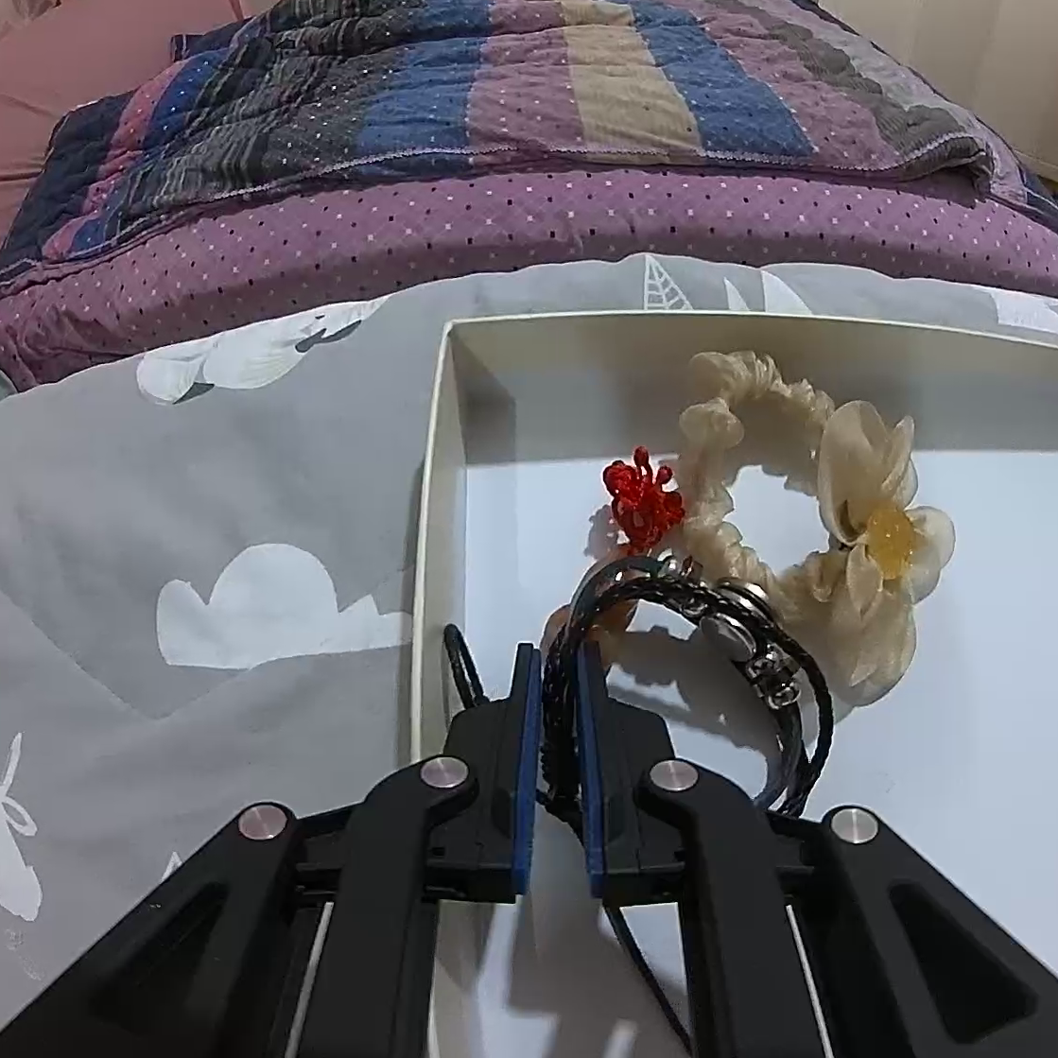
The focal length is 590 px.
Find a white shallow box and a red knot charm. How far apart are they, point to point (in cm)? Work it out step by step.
White shallow box: at (431, 484), depth: about 12.3 cm
Red knot charm: at (641, 496), depth: about 13.8 cm
Gap across the image: about 4.7 cm
Depth gap = 13.8 - 12.3 = 1.5 cm
Straight-line distance = sqrt(gap across the image^2 + depth gap^2) = sqrt(4.7^2 + 1.5^2) = 4.9 cm
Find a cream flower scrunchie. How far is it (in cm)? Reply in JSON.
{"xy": [841, 502], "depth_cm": 12.2}
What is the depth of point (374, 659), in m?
0.136
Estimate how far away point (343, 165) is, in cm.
67.4
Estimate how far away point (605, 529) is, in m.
0.151
